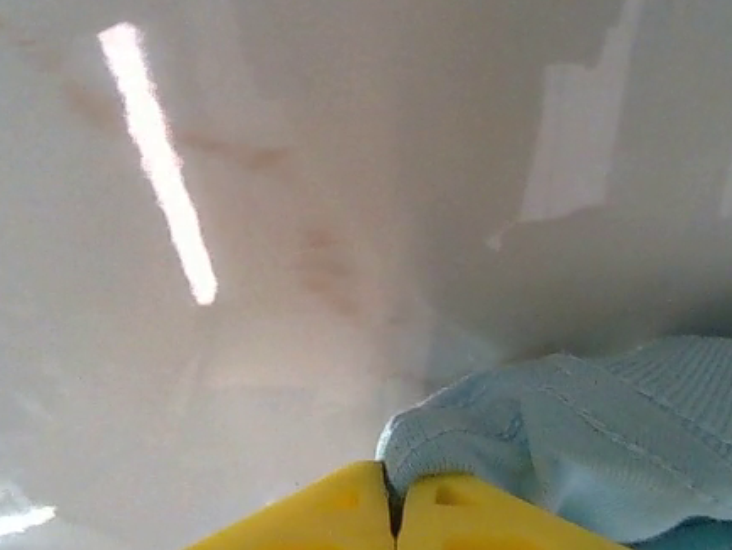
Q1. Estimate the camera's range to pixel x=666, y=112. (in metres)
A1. Looks like 0.075 metres.

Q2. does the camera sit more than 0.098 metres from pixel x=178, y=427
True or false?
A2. true

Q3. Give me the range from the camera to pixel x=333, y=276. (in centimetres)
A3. That's 9.6 centimetres.

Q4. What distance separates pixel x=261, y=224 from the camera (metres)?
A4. Depth: 0.090 metres.

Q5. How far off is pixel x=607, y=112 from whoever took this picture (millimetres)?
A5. 75 millimetres from the camera.

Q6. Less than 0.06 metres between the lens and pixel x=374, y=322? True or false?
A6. false

